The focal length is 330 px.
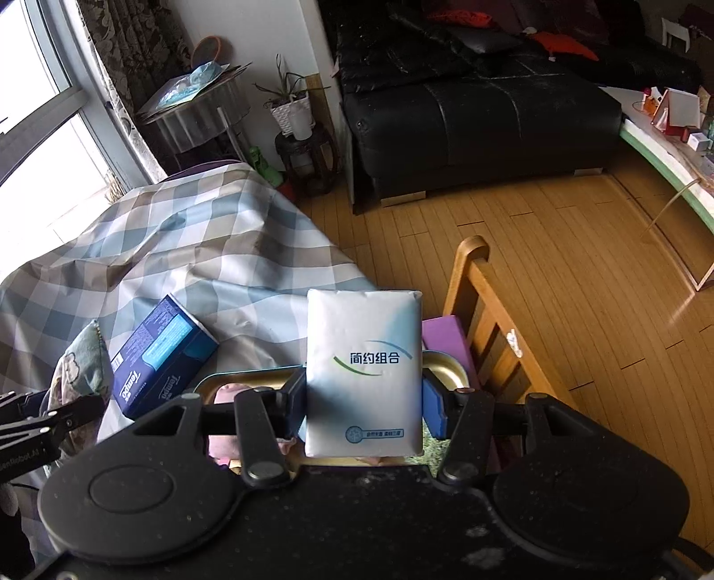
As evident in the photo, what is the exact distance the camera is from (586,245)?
0.860m

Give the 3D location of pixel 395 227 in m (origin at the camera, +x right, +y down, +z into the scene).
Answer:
(0.096, -0.214, 1.041)

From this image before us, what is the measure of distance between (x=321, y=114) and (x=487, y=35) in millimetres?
775

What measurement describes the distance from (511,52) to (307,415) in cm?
154.3

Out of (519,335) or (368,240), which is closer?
(519,335)

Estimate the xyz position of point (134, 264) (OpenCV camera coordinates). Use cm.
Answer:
(-46.4, -6.2, 55.3)

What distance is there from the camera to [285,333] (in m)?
0.409

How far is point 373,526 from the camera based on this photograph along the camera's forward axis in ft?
0.143

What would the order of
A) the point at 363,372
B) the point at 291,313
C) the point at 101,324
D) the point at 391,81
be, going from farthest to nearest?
the point at 391,81, the point at 101,324, the point at 291,313, the point at 363,372

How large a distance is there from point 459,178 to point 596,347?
0.669 meters

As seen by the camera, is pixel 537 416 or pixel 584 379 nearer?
pixel 537 416

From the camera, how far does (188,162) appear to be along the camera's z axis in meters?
0.906

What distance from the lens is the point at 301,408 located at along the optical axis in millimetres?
111

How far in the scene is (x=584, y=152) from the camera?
940mm

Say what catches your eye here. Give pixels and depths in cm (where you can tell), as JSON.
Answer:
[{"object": "white tissue pack", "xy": [364, 370], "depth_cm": 12.0}, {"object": "blue Tempo tissue box", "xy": [165, 353], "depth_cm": 34.3}, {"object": "tin tray", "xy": [446, 370]}, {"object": "wooden chair", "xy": [487, 321], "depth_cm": 32.5}]

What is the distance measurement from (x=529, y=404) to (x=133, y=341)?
0.451m

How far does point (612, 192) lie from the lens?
97.2 cm

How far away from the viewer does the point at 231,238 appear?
0.529 meters
